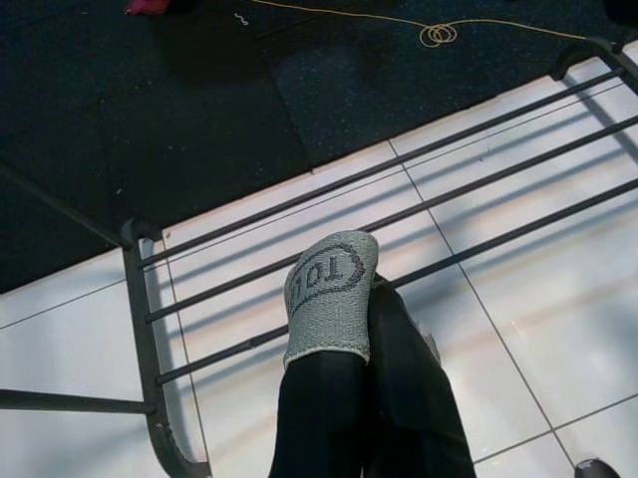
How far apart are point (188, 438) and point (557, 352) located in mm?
625

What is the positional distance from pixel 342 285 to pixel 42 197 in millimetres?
600

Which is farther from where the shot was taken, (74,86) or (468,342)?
(74,86)

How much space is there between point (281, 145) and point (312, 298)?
82.9cm

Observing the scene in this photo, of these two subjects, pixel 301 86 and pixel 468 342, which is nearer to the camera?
pixel 468 342

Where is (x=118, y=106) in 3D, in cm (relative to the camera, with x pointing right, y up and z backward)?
(-50.8, 32.9, -99.1)

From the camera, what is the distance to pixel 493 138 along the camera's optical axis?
2.739ft

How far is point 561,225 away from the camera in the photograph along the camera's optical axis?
73.9cm

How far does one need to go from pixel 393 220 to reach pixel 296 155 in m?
0.255

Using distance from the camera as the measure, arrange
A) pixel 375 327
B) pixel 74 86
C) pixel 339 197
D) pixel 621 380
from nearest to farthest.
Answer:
pixel 375 327 → pixel 621 380 → pixel 339 197 → pixel 74 86

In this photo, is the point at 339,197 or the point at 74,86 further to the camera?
the point at 74,86

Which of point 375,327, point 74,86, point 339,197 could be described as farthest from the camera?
point 74,86

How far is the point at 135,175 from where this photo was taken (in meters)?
0.899

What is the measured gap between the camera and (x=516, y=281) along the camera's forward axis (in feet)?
2.327

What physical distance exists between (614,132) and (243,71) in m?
0.797

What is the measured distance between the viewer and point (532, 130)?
830mm

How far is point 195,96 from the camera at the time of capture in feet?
3.174

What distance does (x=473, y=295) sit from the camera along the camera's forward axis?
2.337ft

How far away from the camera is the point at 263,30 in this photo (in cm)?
102.8

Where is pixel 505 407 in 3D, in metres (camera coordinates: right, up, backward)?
(0.287, -0.267, -0.631)

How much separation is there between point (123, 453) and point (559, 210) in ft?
2.784

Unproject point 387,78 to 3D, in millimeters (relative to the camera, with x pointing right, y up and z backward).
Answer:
(147, 367, -919)

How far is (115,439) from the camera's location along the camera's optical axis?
687 millimetres
